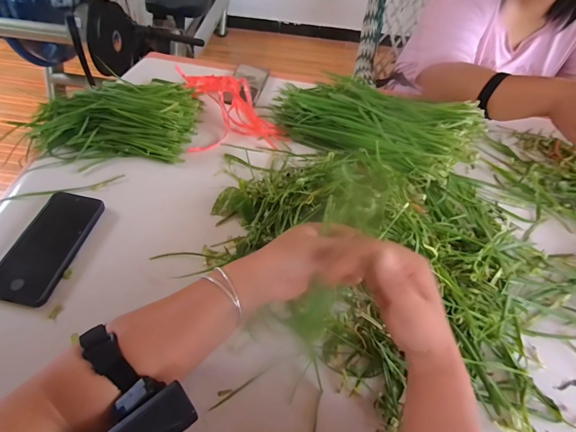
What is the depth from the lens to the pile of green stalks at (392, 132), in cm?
60.2
